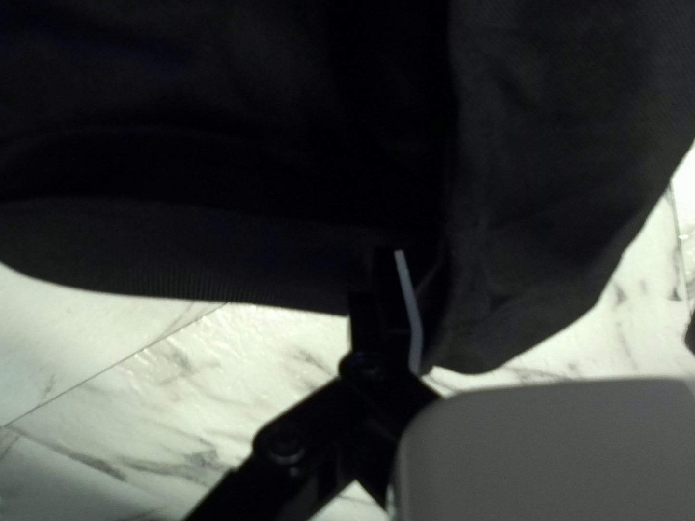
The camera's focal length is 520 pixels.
Input: Checking: how far is the point at (91,332) from my camera right now in centimetres? Leave out the unit.
Output: 20.9
Input: What is the depth value of the point at (156,300) in centimetres? Leave out the unit.
Output: 20.4
Input: Compute the depth of the point at (54,461) in camera coordinates. Answer in centimetres. Leave out the unit.
Output: 26.4
Input: What's the depth to the ribbed hem near (183,256) in centimetres? Leave out the unit.
Output: 13.4
Input: How far into the scene is the point at (340,414), counting from the camera in centimetres? Leave out the unit.
Output: 9.8
